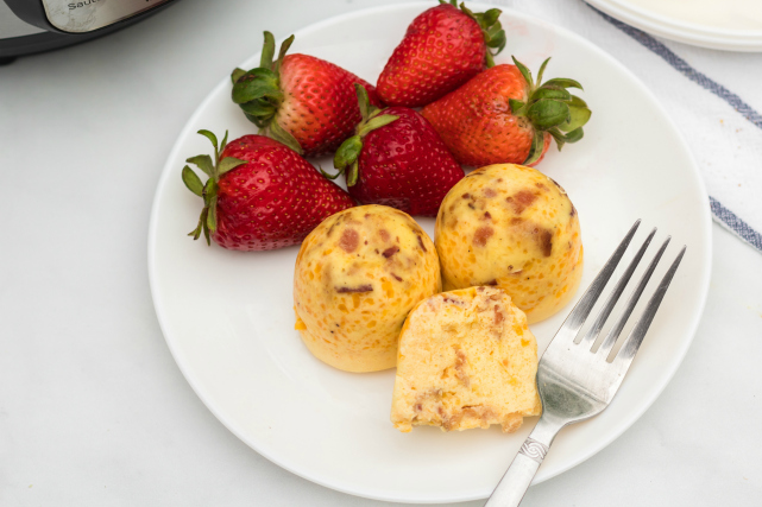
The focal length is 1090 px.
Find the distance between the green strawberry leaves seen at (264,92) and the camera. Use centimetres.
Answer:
39.4cm
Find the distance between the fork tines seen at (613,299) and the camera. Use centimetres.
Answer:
38.7cm
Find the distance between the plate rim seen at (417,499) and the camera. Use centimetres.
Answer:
36.2cm
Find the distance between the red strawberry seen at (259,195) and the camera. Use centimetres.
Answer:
37.8cm
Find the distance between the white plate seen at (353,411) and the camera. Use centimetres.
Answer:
38.6cm
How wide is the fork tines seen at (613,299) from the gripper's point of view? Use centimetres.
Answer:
2.5cm
